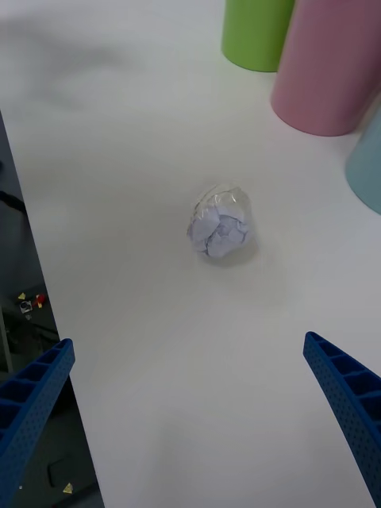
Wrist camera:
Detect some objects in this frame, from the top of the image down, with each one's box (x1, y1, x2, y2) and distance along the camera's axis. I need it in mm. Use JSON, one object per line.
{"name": "green cup", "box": [222, 0, 294, 71], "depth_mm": 501}
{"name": "pink cup", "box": [271, 0, 381, 136], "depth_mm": 397}
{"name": "crumpled paper ball", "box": [187, 185, 253, 258], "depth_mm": 303}

